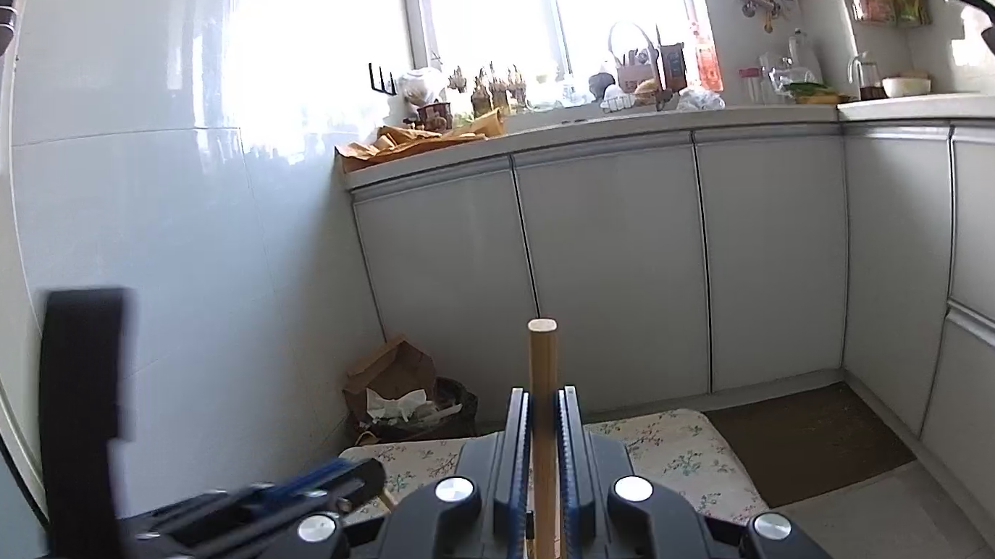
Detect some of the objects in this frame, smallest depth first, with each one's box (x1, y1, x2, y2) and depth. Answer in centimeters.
- brown floor mat: [706, 383, 914, 507]; 89.9 cm
- black trash bin: [352, 376, 478, 445]; 90.0 cm
- cardboard box: [343, 335, 436, 419]; 93.7 cm

